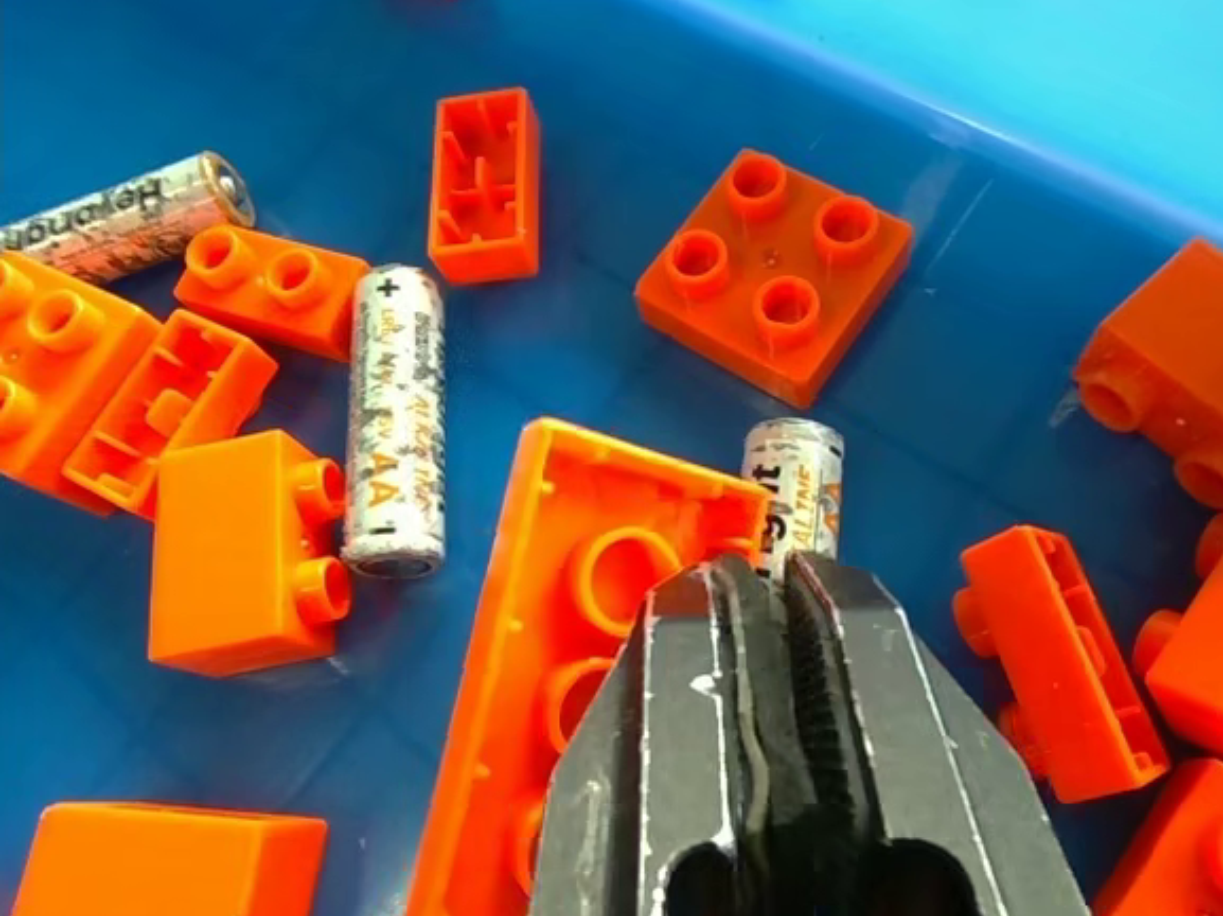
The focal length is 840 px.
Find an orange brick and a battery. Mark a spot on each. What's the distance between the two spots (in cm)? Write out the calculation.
Orange brick: pixel (774, 274), depth ≈ 12.3 cm
Battery: pixel (107, 234), depth ≈ 14.1 cm
Difference in the image plane ≈ 11.2 cm
Depth difference = 14.1 − 12.3 = 1.8 cm
Total distance = √(difference in the image plane² + depth difference²) = √(11.2² + 1.8²) = 11.3 cm
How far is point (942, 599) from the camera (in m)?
0.115
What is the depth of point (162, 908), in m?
0.099
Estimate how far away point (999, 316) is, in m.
0.127
